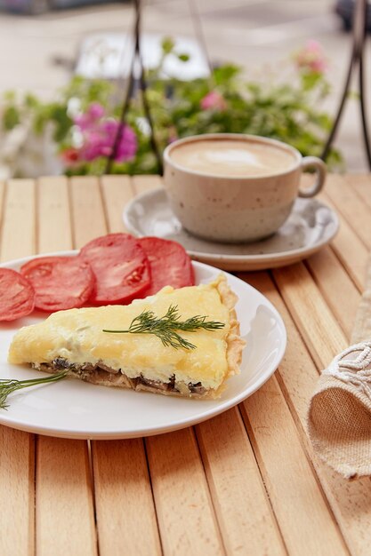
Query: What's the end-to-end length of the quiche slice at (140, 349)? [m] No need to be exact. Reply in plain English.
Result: Tip to tip, the quiche slice at (140, 349) measures about 0.13 m.
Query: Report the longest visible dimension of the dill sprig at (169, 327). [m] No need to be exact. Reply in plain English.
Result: The actual length of the dill sprig at (169, 327) is close to 0.07 m.
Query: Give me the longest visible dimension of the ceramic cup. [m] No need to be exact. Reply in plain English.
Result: The longest measurement of the ceramic cup is around 0.11 m.
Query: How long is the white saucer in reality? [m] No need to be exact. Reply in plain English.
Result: Measured along its longest side, the white saucer is about 0.15 m.
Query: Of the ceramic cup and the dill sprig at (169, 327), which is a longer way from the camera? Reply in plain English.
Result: Of the ceramic cup and the dill sprig at (169, 327), the one with the larger depth is the ceramic cup.
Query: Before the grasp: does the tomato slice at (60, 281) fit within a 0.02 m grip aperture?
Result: no
